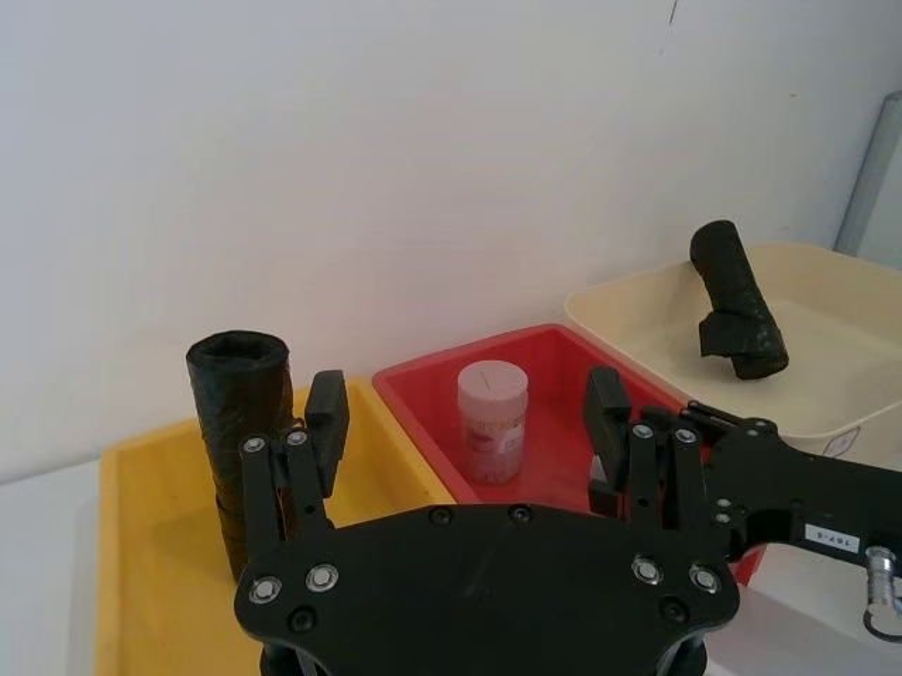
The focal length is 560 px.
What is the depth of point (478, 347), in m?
0.482
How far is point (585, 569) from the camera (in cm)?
10.7
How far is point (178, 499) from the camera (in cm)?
38.9
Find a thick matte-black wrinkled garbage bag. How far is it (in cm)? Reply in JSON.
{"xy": [740, 331], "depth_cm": 50.2}
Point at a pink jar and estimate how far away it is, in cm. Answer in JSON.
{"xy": [493, 397], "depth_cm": 38.9}
